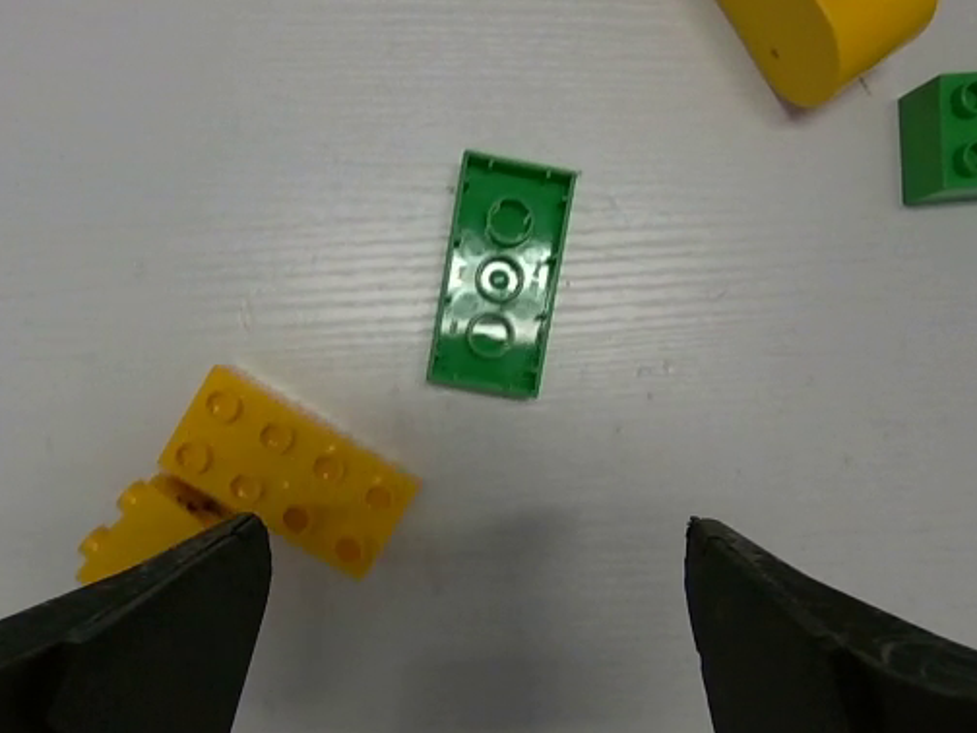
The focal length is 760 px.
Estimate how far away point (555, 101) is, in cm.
21.9
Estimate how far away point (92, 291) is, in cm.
21.5
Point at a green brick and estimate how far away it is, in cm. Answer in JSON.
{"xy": [512, 204], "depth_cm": 21.2}
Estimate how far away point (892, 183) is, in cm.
22.9
